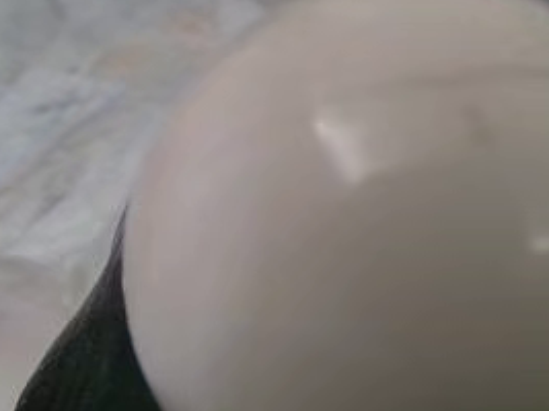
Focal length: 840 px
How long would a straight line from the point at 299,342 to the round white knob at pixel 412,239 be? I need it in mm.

Approximately 11 millimeters

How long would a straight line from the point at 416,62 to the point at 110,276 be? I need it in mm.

Approximately 32 millimeters

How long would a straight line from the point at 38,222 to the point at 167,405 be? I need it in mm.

Approximately 1057 millimeters

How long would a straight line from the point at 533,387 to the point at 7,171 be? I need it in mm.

Approximately 1158 millimeters

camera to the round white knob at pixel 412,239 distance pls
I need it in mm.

Approximately 59 millimeters

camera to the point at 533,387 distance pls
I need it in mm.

Approximately 61 millimeters

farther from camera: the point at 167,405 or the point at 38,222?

The point at 38,222

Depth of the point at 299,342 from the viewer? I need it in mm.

Approximately 62 millimeters

